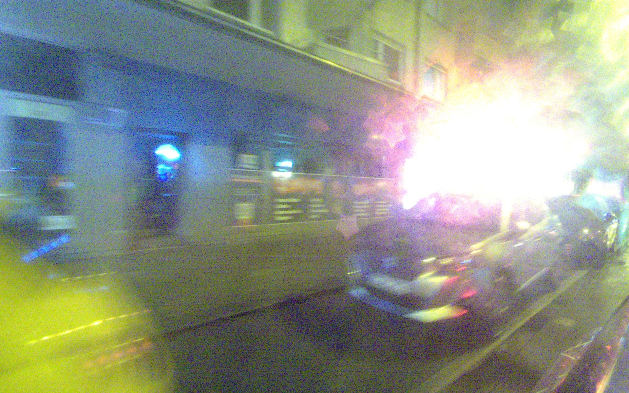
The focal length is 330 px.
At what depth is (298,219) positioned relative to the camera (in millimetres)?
8462

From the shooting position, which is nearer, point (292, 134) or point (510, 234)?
point (510, 234)

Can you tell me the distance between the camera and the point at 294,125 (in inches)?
328

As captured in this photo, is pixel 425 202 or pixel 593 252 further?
pixel 593 252

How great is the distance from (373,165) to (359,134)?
2492 mm

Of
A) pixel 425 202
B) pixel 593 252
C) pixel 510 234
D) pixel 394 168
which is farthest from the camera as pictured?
pixel 394 168

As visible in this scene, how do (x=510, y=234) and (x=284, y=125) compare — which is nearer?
(x=510, y=234)

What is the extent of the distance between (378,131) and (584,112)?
2068 inches

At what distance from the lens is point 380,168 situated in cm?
1116

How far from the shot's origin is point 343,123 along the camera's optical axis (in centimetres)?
950

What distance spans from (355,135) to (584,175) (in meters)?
55.3

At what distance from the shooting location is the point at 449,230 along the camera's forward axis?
12.5ft

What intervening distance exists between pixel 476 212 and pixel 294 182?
4247mm

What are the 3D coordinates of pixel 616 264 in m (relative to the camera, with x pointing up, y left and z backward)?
(-1.51, -6.72, -7.14)

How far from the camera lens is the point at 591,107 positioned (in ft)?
162

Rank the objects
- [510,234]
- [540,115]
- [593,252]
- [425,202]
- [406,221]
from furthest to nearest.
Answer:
[540,115], [593,252], [425,202], [406,221], [510,234]

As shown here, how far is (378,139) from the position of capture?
10.6 metres

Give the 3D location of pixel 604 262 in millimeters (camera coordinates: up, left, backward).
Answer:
(-1385, -6071, -6707)

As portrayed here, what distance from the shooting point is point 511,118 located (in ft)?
57.3

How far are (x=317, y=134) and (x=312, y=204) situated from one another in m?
1.84

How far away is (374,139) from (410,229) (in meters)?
6.87

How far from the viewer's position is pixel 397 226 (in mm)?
4041

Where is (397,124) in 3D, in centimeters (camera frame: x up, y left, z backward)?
(227, -298, -1116)
